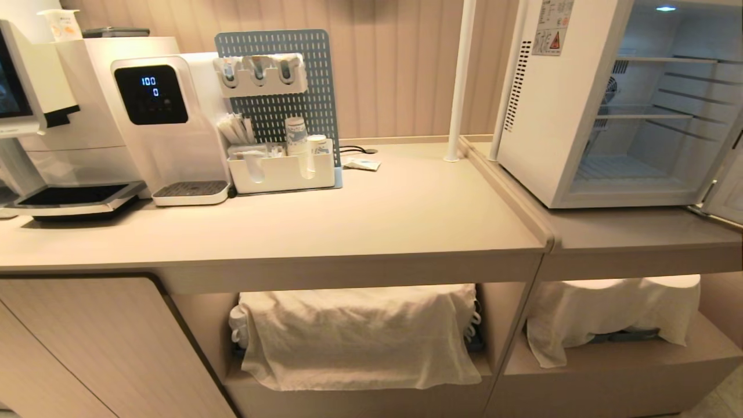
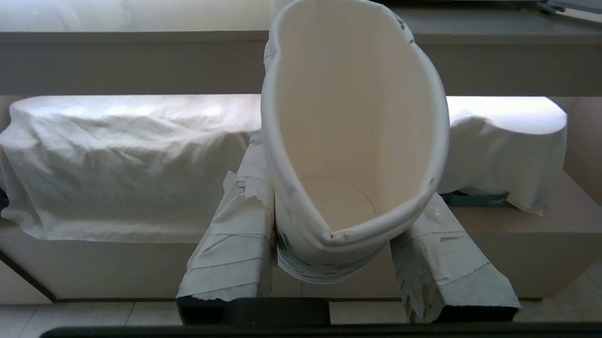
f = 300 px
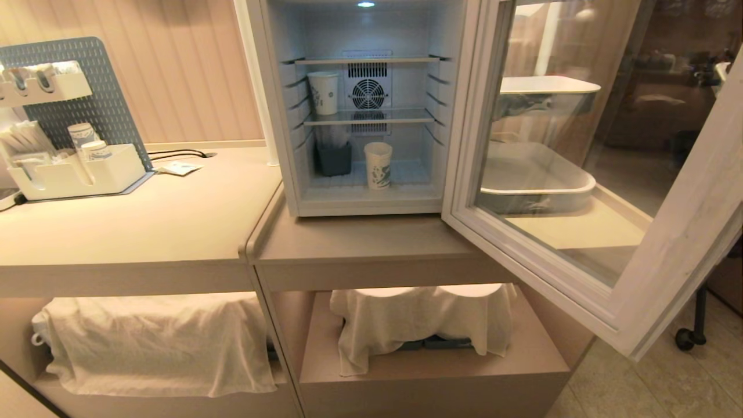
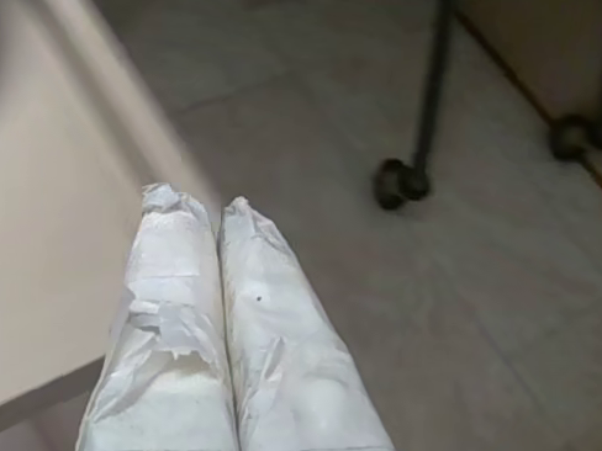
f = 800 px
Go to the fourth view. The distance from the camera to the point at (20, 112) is 37.0 centimeters.
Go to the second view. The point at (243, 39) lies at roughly 45.2 centimeters from the camera.
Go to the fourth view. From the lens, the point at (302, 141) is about 163.9 centimeters away.
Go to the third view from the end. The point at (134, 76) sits 49.4 centimeters from the camera.
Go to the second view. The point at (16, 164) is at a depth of 75.9 centimeters.
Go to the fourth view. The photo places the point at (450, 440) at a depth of 145.5 centimeters.
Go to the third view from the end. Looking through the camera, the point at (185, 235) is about 78.3 centimeters away.
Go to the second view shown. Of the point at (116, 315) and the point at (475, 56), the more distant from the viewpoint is the point at (116, 315).
